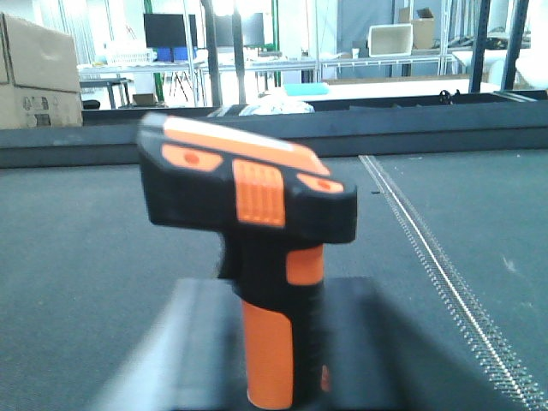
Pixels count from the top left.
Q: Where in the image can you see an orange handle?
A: (275,342)
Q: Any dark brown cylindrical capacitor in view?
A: No
